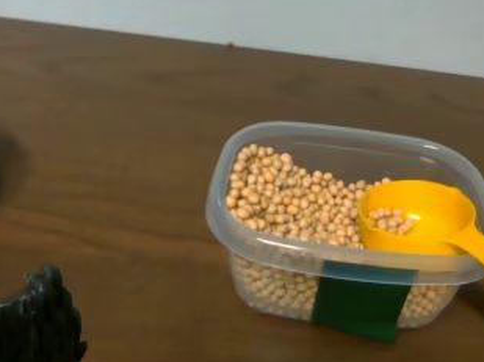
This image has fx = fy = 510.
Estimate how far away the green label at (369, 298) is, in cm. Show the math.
Physical size ≈ 4.6 cm
Opposite edges: (319, 286), (401, 307)
Apparent size = √((401 - 319)² + (307 - 286)²) = 85 px
Depth = focal length · physical size / apparent size = 510 · 4.6 / 85 = 27.6 cm
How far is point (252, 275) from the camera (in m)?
0.264
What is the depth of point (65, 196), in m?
0.350
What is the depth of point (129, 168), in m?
0.384
